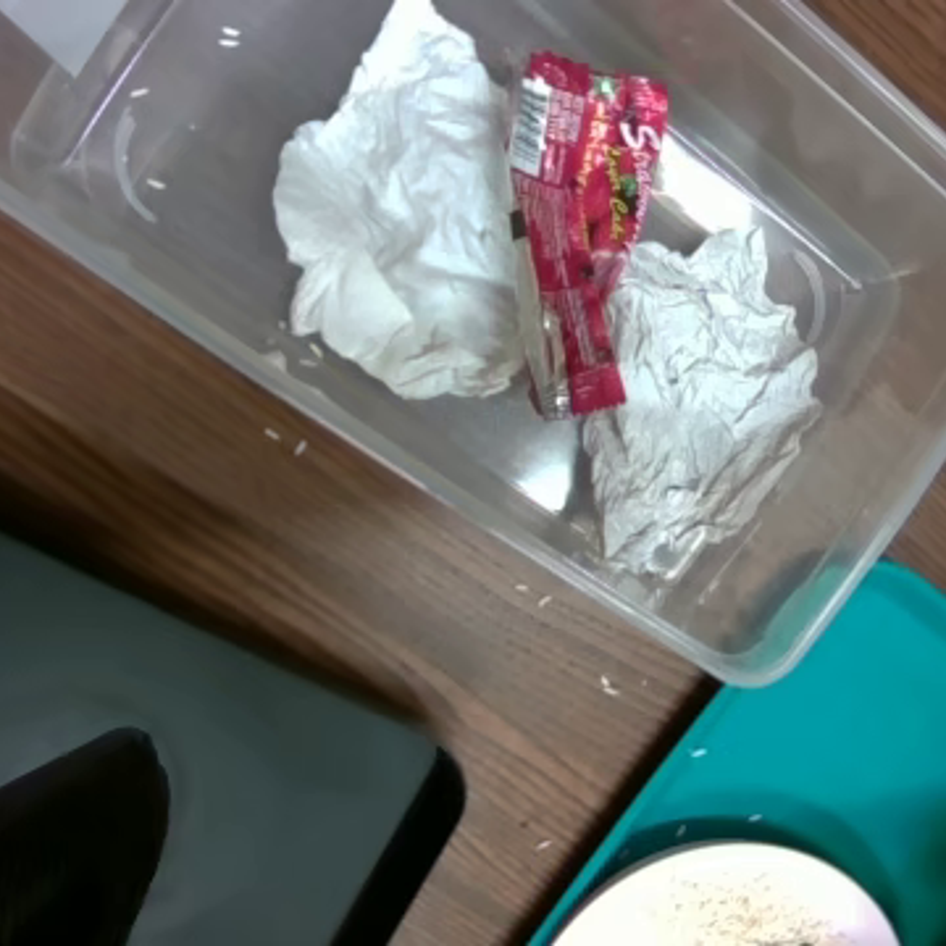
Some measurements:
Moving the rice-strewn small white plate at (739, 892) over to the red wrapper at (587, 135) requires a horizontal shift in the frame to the left.
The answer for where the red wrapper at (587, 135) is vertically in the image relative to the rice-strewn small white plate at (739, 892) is up.
